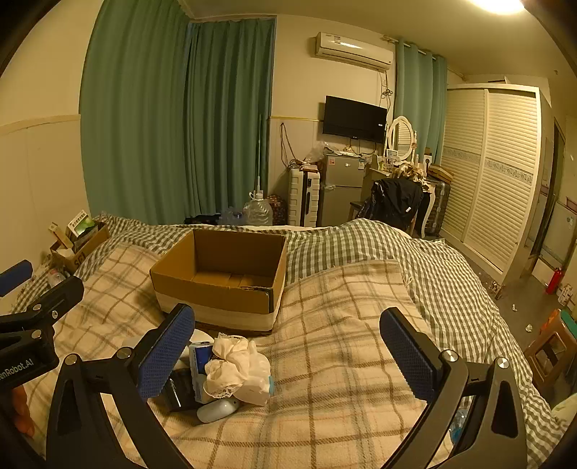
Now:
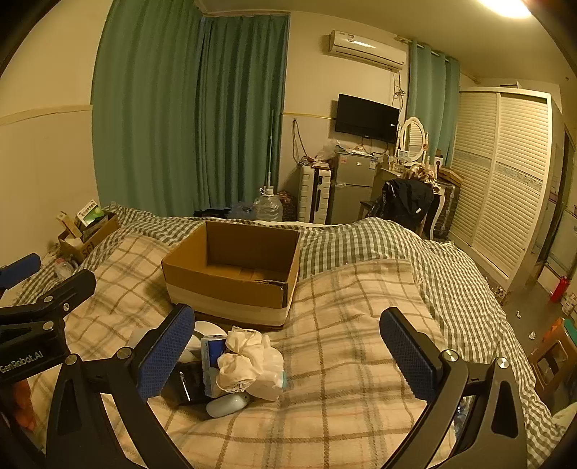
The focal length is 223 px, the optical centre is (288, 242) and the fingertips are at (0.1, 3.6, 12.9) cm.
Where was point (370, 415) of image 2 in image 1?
[358, 418]
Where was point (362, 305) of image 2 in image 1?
[350, 308]
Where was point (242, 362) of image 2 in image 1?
[228, 368]
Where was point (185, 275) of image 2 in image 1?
[173, 284]
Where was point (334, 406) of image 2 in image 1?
[321, 409]
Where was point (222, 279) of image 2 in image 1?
[209, 286]
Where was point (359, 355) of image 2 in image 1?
[346, 358]
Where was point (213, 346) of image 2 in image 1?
[200, 353]
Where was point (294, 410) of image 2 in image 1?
[282, 414]
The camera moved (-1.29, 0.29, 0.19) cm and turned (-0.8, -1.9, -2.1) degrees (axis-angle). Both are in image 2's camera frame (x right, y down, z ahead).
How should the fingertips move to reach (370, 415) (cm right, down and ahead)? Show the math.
Same point in image 1: (358, 418)
Lens distortion: too large to triangulate
Depth ≈ 15.6 cm
Right of the camera ≈ 8.0 cm
Down from the camera ≈ 16.8 cm
From the fingertips = (right, down, depth) - fingertips = (8.0, 16.8, 15.6) - (0.1, 3.6, 12.9) = (7.9, 13.2, 2.7) cm
Between the fingers? no
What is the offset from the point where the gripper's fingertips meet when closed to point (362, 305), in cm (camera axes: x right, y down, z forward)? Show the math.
Same point in image 1: (350, 308)
Lens distortion: small
Without the rotation = (350, 308) rotated by (0.8, 1.9, 2.1) degrees = (355, 308)
Parallax in x = 355 - 362 = -7 px, too small to triangulate
Depth ≈ 34.5 cm
Right of the camera ≈ 12.4 cm
Down from the camera ≈ 10.5 cm
From the fingertips = (right, down, depth) - fingertips = (12.4, 10.5, 34.5) - (0.1, 3.6, 12.9) = (12.3, 6.9, 21.6) cm
Between the fingers? no
